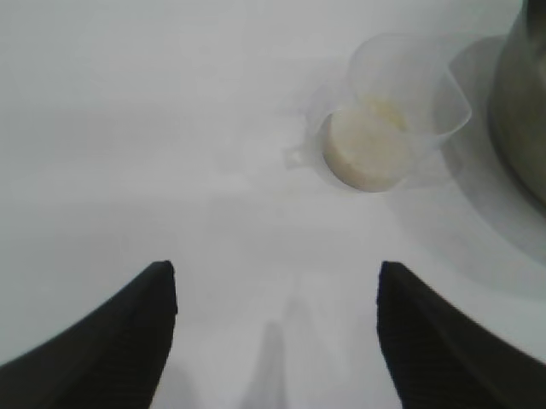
In this picture, how far from the camera is point (363, 13) in cm? Digits only.
36.5
In this picture, how far from the camera is point (32, 224) in cm? Digits only.
24.8
In this picture, how far from the camera is point (90, 77) in cm? Digits only.
29.8
